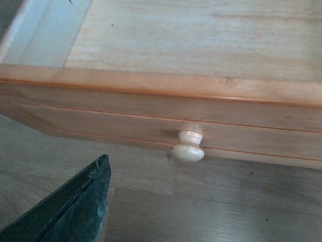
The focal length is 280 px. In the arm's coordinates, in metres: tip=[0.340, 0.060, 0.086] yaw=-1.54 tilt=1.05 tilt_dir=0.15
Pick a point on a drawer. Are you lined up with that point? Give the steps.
Drawer: pixel (285, 97)
Going straight down, the gripper lands at: (248, 236)
Gap right in the image ≈ 0.032 m
Gap up in the image ≈ 0.040 m
Image right, in the arm's axes = (cos(yaw), sin(yaw)) = (cos(-1.54), sin(-1.54)) = (0.031, -1.000)
Image up, in the arm's axes = (-sin(yaw), cos(yaw)) = (1.000, 0.031)
Move = gap right * image right + gap up * image up = 0.032 * (0.031, -1.000) + 0.040 * (1.000, 0.031) = (0.041, -0.031) m
Target = tip + move = (0.340, 0.060) + (0.041, -0.031) = (0.381, 0.029) m
Distance to move = sqrt(0.041^2 + (-0.031)^2) = 0.051 m
Lined up (within 0.02 m)? 0.051 >= 0.02, so no
